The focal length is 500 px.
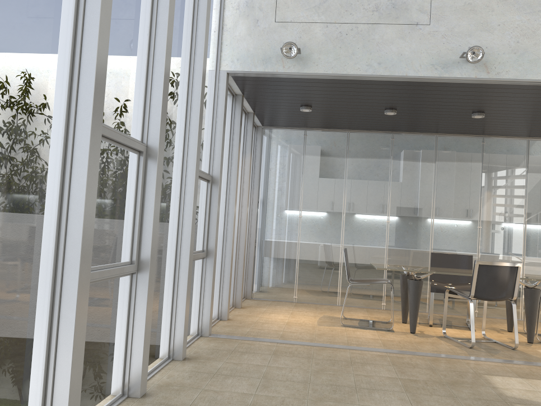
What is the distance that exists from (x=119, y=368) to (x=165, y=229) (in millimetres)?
1100

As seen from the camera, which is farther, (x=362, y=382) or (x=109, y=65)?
(x=362, y=382)

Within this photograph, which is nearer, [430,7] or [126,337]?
[126,337]

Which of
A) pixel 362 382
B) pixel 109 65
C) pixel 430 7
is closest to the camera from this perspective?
pixel 109 65

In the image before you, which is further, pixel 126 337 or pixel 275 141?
pixel 275 141

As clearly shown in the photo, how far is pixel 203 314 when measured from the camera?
4973 millimetres

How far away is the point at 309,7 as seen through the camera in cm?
502

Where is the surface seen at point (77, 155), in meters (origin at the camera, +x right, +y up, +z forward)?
(-0.89, 0.22, 2.31)

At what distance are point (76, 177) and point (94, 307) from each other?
80cm

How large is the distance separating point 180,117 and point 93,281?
176 cm

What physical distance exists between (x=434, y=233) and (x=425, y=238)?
0.50 ft

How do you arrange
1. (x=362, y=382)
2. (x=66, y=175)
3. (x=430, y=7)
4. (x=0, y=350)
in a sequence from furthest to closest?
(x=430, y=7) > (x=362, y=382) > (x=66, y=175) > (x=0, y=350)

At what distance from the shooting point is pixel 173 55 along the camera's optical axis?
12.3ft

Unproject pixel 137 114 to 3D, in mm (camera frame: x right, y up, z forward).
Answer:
(-838, 557, 3138)

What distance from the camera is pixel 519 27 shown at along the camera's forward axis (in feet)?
15.7

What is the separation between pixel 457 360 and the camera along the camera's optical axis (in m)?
4.60

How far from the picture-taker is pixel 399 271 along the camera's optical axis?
7.44 metres

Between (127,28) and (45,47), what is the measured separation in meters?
0.90

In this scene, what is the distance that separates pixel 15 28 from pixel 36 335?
1269mm

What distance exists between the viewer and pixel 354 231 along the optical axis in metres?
7.58

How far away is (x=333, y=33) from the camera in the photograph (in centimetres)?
498

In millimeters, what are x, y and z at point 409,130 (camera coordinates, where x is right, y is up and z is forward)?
(2056, 1080, 7353)

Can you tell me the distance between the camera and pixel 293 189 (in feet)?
25.2
